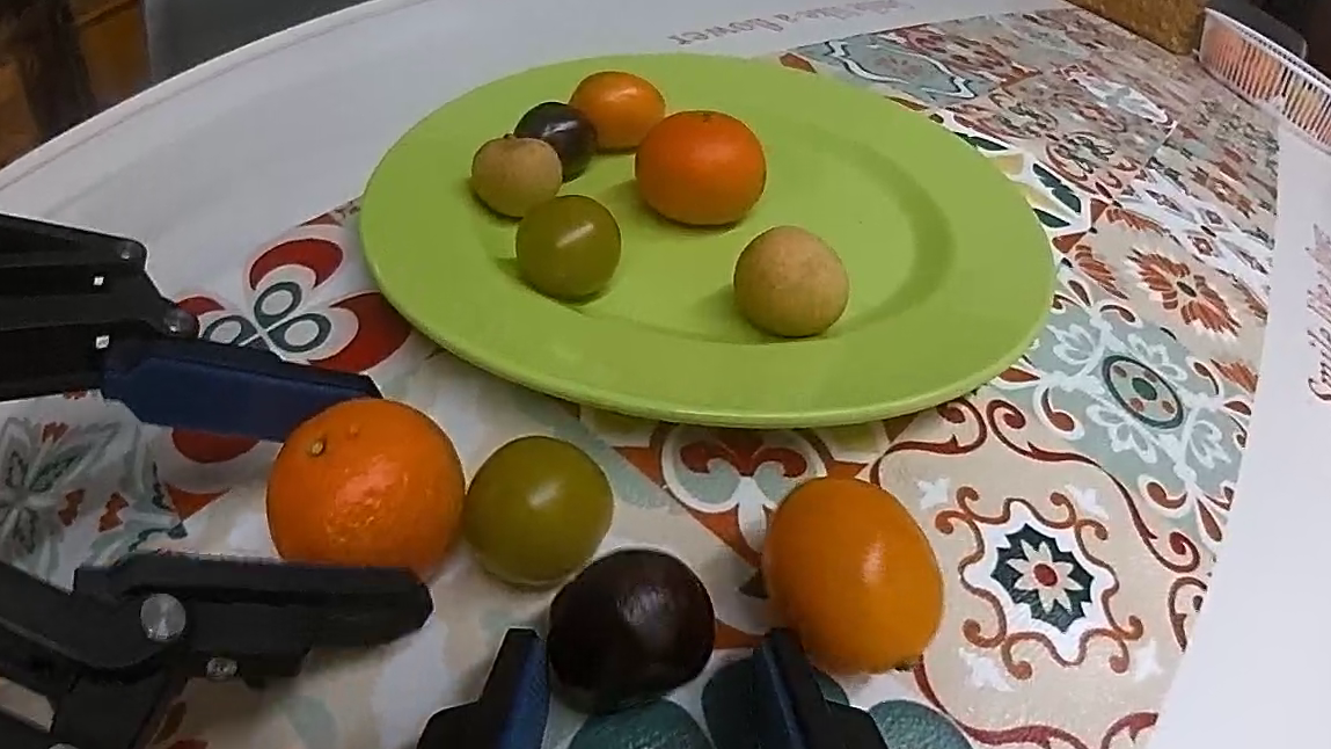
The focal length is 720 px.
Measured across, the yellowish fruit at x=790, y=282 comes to 0.029 m.
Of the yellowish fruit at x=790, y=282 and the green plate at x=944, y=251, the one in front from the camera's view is the yellowish fruit.
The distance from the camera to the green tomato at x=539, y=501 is 0.126 m.
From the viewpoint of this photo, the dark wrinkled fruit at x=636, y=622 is 0.112 m away.
